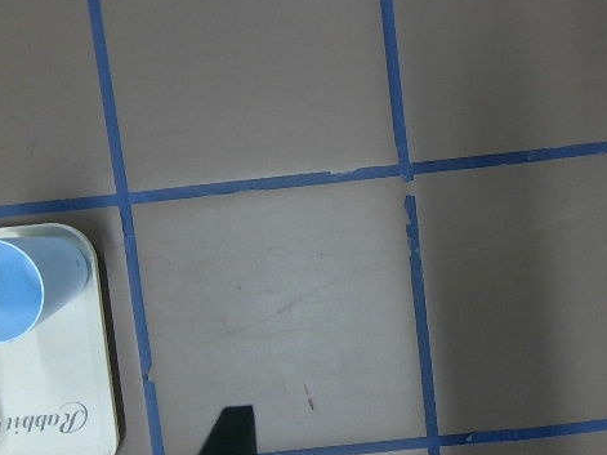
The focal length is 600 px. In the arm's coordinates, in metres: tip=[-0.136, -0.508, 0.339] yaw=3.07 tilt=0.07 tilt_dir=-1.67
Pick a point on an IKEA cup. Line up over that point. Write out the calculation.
IKEA cup: at (19, 295)
Spot straight below the gripper: (406, 250)
Gap right in the picture ≈ -0.313 m
Gap up in the picture ≈ -0.026 m
Picture right, in the arm's axes = (cos(yaw), sin(yaw)) = (cos(3.07), sin(3.07)) = (-0.997, 0.072)
Picture up, in the arm's axes = (-sin(yaw), cos(yaw)) = (-0.072, -0.997)
Move = gap right × picture right + gap up × picture up = -0.313 × (-0.997, 0.072) + (-0.026) × (-0.072, -0.997) = (0.314, 0.003) m
Target = tip + move = (-0.136, -0.508) + (0.314, 0.003) = (0.178, -0.505) m
Distance to move = √(0.314² + 0.003²) = 0.314 m
Already lined up (within 0.02 m)? 0.314 ≥ 0.02, so no
